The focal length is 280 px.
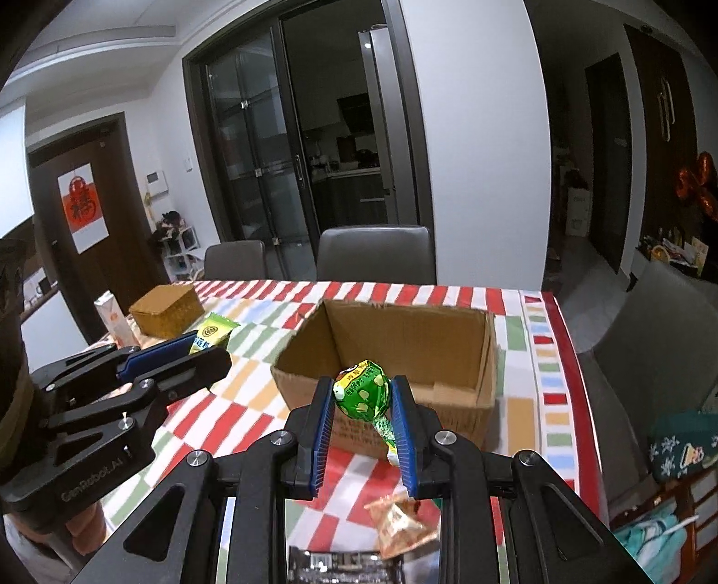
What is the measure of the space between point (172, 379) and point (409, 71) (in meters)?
1.44

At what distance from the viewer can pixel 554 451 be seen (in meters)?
0.27

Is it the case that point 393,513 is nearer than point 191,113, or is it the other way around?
point 393,513

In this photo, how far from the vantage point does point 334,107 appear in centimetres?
308.7

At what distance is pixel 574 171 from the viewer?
2408 millimetres

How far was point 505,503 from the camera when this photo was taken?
0.06 m

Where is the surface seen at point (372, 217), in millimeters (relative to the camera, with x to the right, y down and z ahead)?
(175, -950, 3545)

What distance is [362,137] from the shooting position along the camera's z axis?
3351 mm

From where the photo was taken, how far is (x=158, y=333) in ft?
2.22

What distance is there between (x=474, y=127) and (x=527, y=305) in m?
0.93

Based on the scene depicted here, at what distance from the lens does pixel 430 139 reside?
1161mm

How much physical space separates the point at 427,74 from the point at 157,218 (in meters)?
2.26

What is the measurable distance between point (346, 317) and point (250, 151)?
1.74 meters

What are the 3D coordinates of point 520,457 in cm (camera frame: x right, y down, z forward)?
(4.5, 4.6, 6.0)

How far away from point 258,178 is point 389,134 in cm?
90.8

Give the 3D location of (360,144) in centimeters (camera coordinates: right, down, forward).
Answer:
(1.4, -196.8, 341.3)

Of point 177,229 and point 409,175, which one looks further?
point 177,229

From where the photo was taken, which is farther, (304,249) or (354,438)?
(304,249)

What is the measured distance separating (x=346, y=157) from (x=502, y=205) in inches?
114.77

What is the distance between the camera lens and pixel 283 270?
2069mm

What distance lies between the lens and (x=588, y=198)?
2.34 m

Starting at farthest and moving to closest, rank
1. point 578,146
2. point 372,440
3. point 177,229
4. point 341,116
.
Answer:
point 341,116 > point 578,146 > point 177,229 > point 372,440

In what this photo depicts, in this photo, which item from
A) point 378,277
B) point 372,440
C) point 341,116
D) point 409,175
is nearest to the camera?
point 372,440
